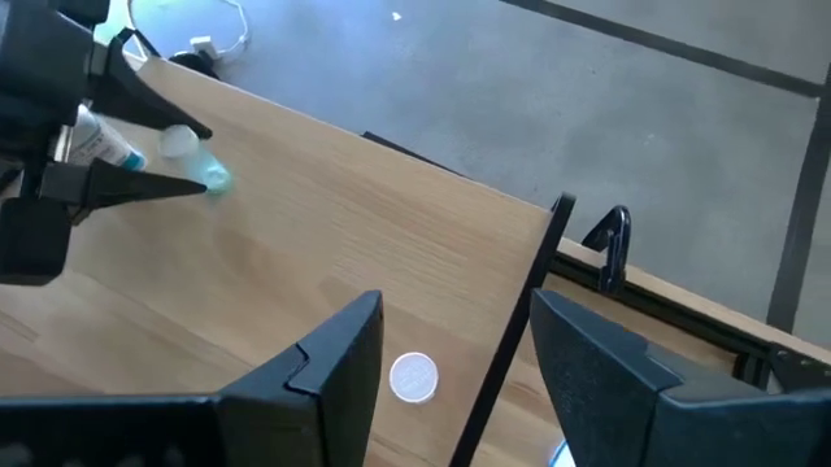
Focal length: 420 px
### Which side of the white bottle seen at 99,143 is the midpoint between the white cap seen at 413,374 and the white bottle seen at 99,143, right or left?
right

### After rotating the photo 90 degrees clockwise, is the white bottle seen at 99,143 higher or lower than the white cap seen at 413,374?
higher

